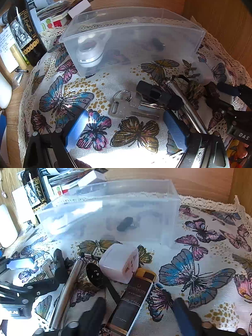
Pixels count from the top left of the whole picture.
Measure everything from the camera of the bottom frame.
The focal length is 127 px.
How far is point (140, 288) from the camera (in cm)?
12.7
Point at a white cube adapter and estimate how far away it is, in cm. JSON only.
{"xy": [120, 265], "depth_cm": 11.6}
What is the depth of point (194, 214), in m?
0.252
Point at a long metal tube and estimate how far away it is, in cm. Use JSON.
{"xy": [66, 288], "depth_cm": 12.5}
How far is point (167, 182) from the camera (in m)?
0.229
